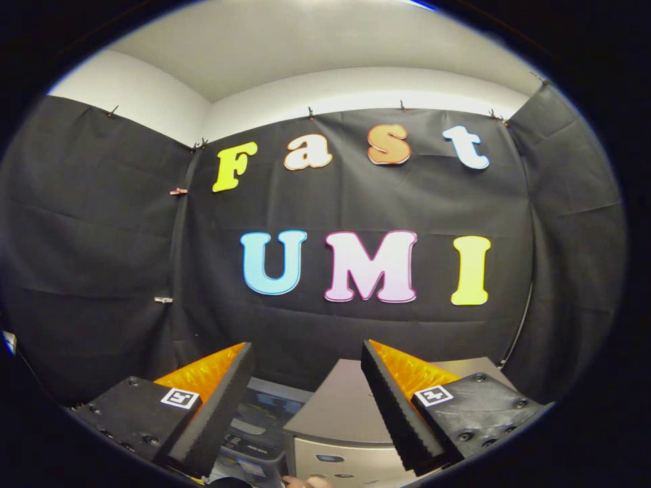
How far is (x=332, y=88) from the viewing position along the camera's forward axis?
1.196 metres

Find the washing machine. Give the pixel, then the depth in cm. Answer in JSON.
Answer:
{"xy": [337, 413], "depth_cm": 25.1}

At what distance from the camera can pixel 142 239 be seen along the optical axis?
2.914 ft

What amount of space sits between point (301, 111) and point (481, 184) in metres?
1.131

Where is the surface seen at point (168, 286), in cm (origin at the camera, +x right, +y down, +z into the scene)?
(-88.6, 26.9, 101.2)

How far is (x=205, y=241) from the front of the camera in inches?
41.29

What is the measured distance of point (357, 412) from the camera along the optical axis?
25.1 cm

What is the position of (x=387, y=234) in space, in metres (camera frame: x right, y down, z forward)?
(0.230, -0.043, 0.802)

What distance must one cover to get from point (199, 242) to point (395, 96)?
149.4 cm

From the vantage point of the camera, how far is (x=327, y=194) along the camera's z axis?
900 millimetres

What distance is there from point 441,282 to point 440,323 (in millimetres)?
170

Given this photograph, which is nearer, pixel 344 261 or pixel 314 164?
pixel 344 261

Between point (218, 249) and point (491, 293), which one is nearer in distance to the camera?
point (491, 293)

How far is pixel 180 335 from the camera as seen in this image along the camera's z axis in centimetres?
95.2

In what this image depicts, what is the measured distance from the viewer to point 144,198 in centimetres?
90.2

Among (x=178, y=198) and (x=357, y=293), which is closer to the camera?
(x=357, y=293)

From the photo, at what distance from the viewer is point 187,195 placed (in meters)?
1.155

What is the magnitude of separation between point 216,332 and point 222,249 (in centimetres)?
48.6
